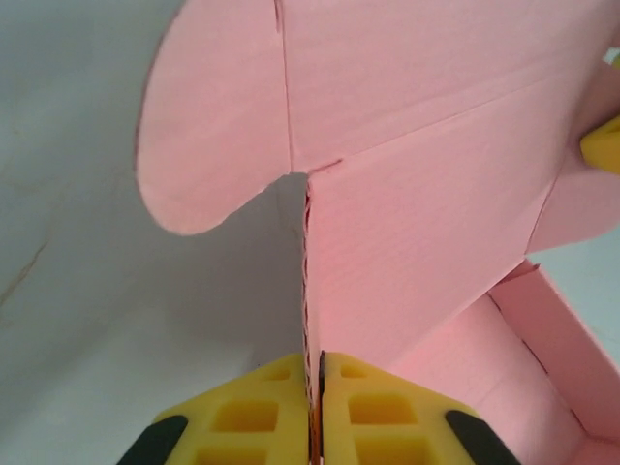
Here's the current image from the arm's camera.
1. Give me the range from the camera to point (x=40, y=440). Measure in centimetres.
13.0 centimetres
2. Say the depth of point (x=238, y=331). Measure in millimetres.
170 millimetres
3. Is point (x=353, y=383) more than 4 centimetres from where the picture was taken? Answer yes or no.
Yes
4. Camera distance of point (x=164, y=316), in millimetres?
158 millimetres
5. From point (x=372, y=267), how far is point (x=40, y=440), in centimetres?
12.8 centimetres
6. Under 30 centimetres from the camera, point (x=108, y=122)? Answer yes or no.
Yes
